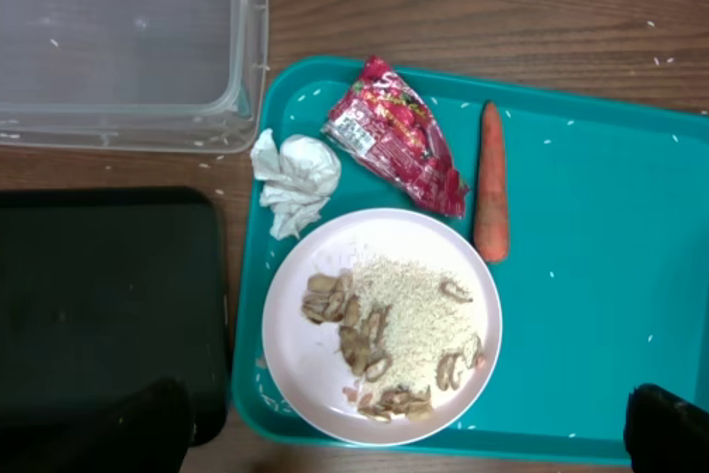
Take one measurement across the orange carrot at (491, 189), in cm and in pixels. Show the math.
Real size: about 12.9 cm
Edges: (491, 103), (491, 262)
Size in pixels = 262 - 103 = 159 px
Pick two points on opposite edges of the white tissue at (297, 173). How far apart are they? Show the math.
Real size: about 6.5 cm
Edges: (290, 136), (308, 223)
Size in pixels = sqrt((308 - 290)^2 + (223 - 136)^2) = 89 px
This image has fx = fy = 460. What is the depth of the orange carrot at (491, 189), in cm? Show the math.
Depth = focal length * real size / size in pixels = 460 * 12.9 / 159 = 37.3 cm
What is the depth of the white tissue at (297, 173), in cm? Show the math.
Depth = focal length * real size / size in pixels = 460 * 6.5 / 89 = 33.6 cm
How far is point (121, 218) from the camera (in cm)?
34.9
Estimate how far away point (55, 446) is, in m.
0.063
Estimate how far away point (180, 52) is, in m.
0.352
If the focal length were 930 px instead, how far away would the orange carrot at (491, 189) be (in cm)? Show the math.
Depth = focal length * real size / size in pixels = 930 * 12.9 / 159 = 75.5 cm
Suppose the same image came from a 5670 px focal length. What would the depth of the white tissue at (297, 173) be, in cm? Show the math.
Depth = focal length * real size / size in pixels = 5670 * 6.5 / 89 = 414.1 cm
